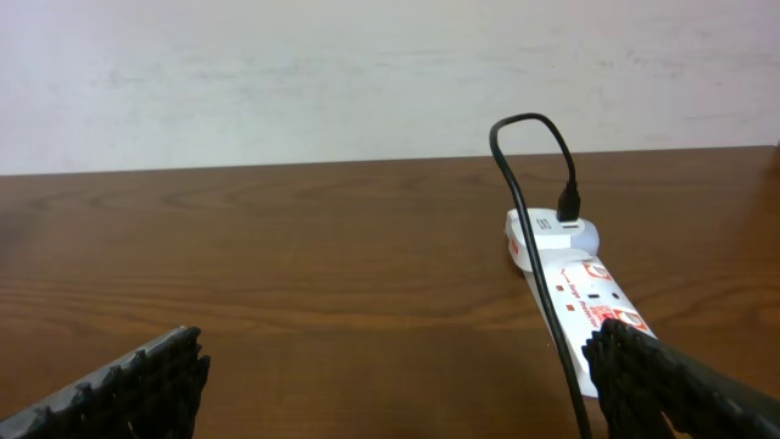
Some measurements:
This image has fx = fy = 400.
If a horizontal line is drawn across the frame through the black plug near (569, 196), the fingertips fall below it.
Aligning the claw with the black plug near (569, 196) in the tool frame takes 15.1 cm to the right and 4.9 cm down.
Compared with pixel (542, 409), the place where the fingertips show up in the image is higher.
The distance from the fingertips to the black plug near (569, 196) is 28.4 cm.
